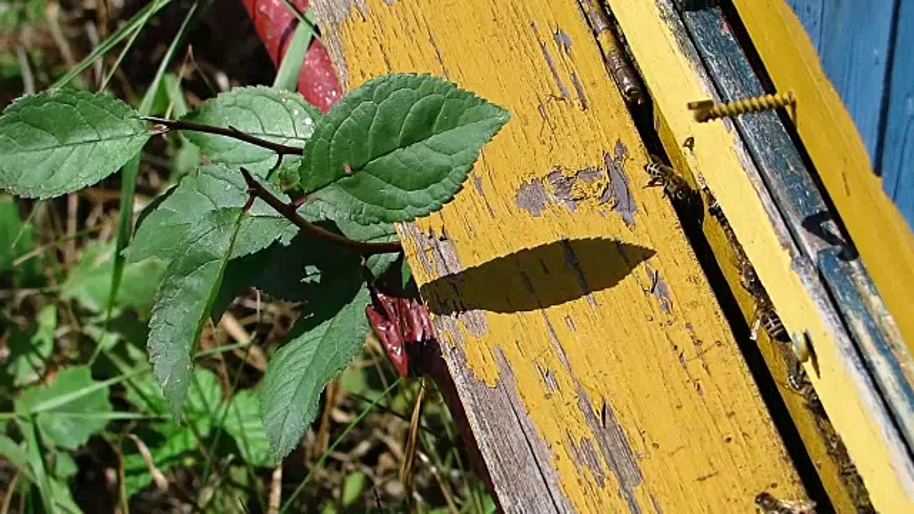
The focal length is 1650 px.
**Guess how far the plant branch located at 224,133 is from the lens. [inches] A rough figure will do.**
Estimated at 19 in.

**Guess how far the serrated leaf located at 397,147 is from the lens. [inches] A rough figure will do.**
Estimated at 17 in.

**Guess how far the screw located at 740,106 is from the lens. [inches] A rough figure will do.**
Estimated at 17 in.

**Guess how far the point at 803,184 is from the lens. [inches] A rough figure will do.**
Estimated at 18 in.

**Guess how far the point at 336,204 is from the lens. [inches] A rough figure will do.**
Estimated at 18 in.

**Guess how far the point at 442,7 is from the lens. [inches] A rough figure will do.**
Estimated at 20 in.

